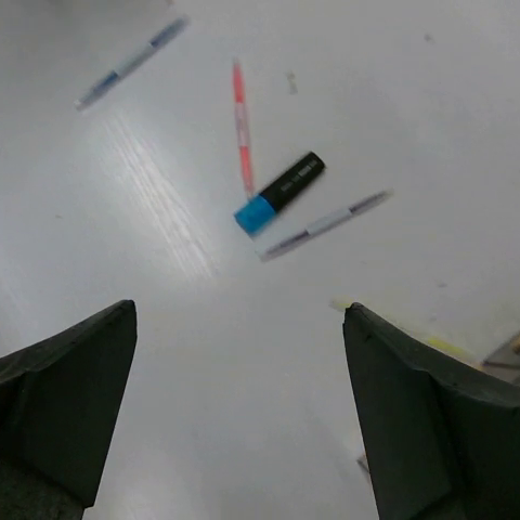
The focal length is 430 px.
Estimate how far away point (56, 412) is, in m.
0.092
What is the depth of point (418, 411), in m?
0.081
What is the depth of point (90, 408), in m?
0.109
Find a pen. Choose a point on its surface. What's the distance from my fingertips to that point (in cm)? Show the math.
Where the fingertips would meet: pixel (238, 311), depth ≈ 14.9 cm
Pen: pixel (174, 27), depth ≈ 45.1 cm
Ahead = object depth - fingertip depth = 45.1 - 14.9 = 30.2 cm
Right of the fingertips ≈ -8.0 cm
Down from the fingertips ≈ -26.4 cm
Straight-line distance = √(ahead² + right² + down²) = √(30.2² + (-8.0)² + (-26.4)²) = 40.9 cm
